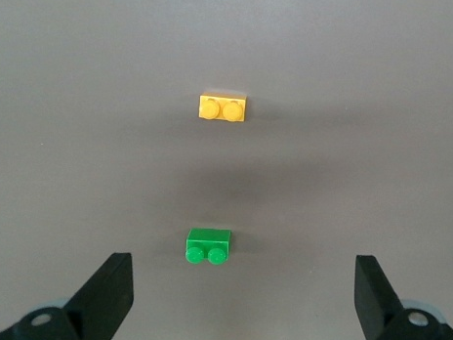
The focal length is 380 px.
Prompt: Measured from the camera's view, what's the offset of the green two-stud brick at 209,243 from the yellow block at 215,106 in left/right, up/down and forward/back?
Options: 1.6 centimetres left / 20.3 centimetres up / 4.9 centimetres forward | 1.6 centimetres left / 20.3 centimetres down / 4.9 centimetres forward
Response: 1.6 centimetres left / 20.3 centimetres down / 4.9 centimetres forward

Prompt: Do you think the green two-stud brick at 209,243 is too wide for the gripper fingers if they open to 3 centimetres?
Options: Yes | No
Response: Yes

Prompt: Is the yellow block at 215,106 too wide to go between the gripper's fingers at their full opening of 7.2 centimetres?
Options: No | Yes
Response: No

